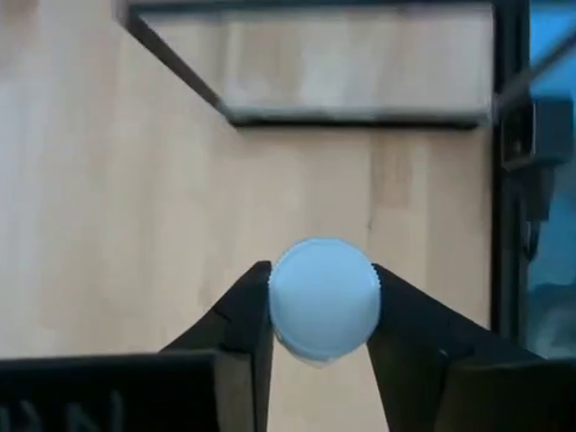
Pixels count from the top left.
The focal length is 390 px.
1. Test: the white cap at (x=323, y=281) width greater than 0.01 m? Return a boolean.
True
